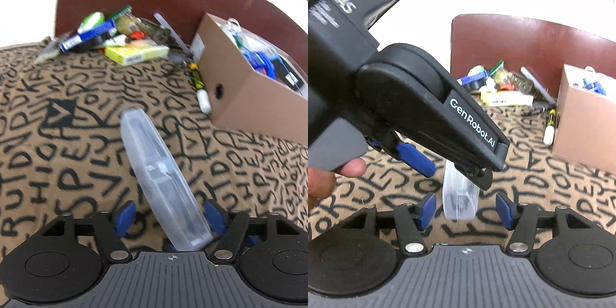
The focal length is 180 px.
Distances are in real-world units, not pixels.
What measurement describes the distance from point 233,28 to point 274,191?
0.334 metres

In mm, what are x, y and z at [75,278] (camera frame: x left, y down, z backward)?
(29, 42, -46)

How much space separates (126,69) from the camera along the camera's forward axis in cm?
28.9

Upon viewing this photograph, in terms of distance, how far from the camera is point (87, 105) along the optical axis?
225mm

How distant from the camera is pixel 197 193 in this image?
0.194 metres

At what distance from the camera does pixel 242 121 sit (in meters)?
0.258

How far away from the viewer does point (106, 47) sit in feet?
0.970

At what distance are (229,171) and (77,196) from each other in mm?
190

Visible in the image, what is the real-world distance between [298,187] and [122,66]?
0.396 m

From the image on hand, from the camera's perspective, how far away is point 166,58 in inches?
13.18

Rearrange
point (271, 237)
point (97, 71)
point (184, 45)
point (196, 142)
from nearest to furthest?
point (271, 237) → point (196, 142) → point (97, 71) → point (184, 45)

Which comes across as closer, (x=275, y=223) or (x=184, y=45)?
(x=275, y=223)

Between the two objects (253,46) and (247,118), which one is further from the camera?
(253,46)

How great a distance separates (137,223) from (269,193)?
198 millimetres

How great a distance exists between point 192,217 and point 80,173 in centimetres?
12.0

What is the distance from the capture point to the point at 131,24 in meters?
0.311

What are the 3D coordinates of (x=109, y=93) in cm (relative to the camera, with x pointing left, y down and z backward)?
(6.6, -8.8, -24.5)

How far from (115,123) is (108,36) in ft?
0.677

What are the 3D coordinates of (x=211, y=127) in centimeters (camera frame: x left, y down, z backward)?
(-8.8, -4.2, -26.3)

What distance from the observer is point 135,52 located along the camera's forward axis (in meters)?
0.294

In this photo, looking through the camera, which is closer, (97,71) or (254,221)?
(254,221)

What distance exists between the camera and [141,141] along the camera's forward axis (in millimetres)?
150

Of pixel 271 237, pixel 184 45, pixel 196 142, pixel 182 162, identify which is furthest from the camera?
pixel 184 45
